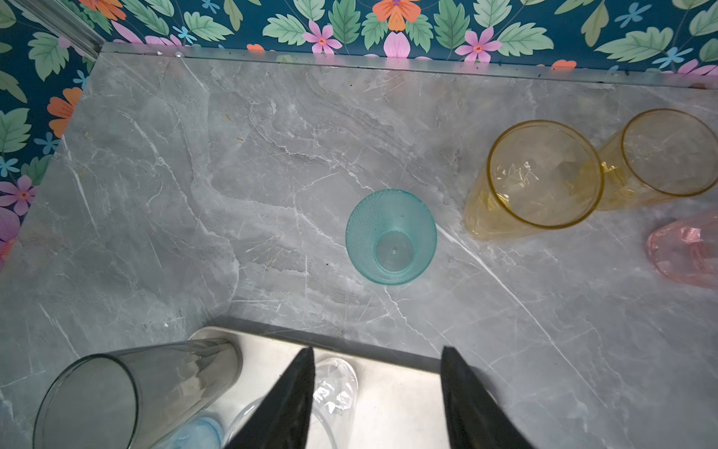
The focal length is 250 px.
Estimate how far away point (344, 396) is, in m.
0.292
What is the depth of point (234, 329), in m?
0.326
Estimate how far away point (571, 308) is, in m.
0.292
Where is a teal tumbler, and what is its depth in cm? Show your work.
Pixel: (390, 226)
Opposite edges: (391, 189), (391, 284)
Span in the image = 284 - 189 = 95 px
Physical span ≈ 7.8 cm
Depth = focal length * physical span / span in the image = 250 * 7.8 / 95 = 20.5 cm
